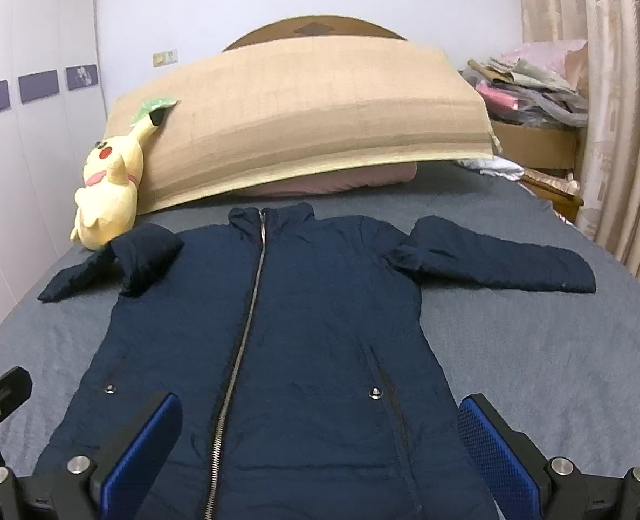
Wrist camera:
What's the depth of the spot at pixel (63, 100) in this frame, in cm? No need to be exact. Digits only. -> 131
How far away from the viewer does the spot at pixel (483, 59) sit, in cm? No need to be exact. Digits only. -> 160
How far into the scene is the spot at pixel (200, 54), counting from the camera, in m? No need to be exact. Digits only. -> 1.61
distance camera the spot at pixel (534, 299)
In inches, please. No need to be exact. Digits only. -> 18
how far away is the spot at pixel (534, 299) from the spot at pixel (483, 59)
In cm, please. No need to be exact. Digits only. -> 186
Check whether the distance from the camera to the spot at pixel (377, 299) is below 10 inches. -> No
